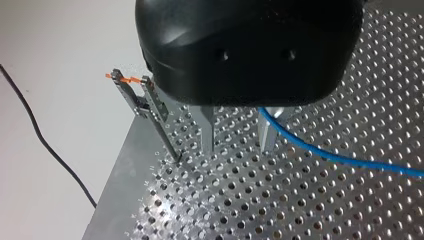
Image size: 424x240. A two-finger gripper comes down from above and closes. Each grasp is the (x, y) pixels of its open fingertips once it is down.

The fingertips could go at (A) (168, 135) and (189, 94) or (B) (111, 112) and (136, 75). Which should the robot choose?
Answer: B

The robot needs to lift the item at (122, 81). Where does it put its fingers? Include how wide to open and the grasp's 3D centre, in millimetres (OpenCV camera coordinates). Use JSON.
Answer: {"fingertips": [[107, 85], [171, 105]], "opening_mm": 65, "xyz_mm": [-67, -30, 266]}

